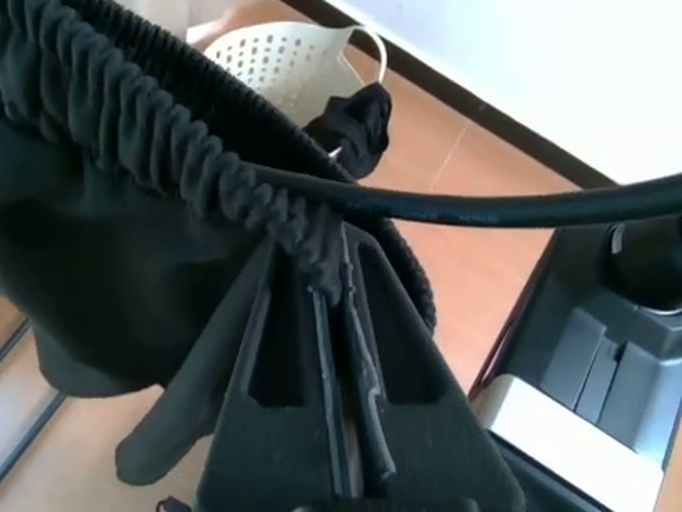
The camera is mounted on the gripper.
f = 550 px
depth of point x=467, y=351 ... 136.5 cm.
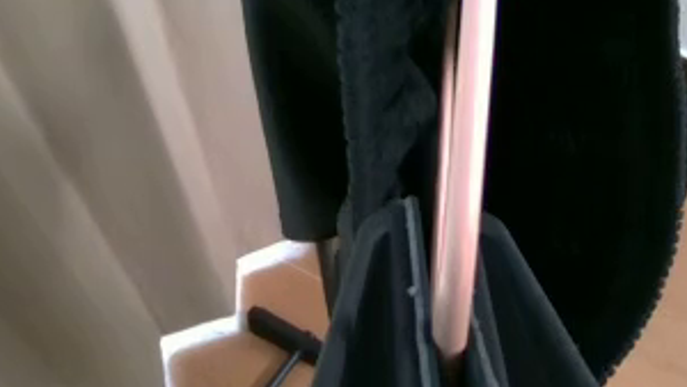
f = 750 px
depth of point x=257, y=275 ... 138.5 cm.
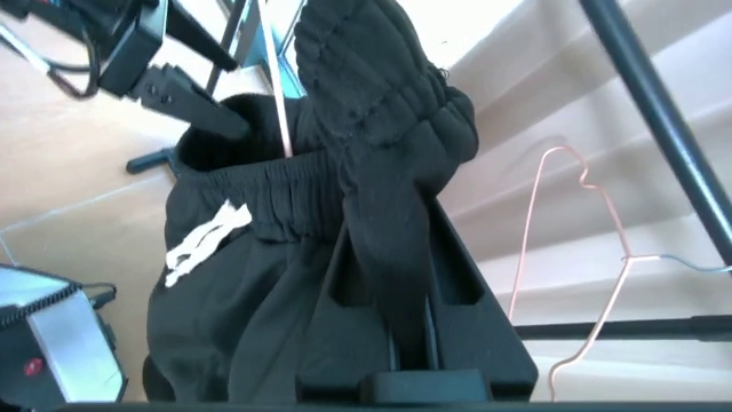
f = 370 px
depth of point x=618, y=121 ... 53.1 cm.
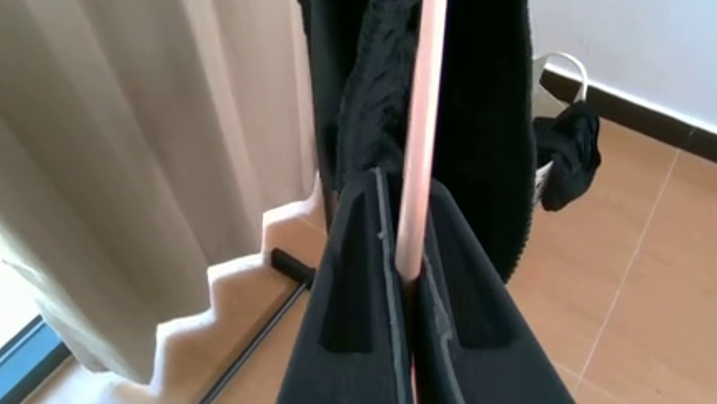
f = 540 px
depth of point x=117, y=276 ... 102.0 cm.
